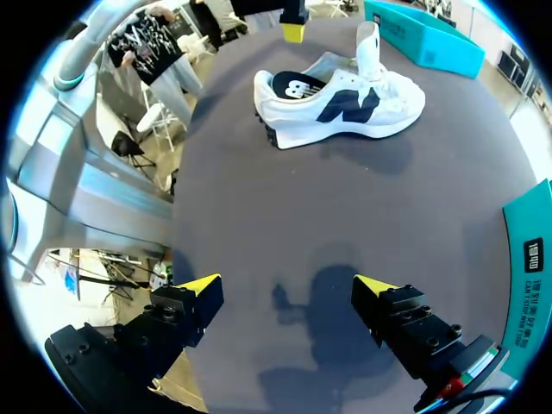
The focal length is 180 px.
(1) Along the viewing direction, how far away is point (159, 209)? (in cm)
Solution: ~55.5 cm
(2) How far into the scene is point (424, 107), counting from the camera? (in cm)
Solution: ~23.9 cm
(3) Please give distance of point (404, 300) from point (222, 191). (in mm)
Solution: ~295 mm
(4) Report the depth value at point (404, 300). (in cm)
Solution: ~6.2 cm
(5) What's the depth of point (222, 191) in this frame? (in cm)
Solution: ~29.6 cm
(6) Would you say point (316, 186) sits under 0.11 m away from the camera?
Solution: no
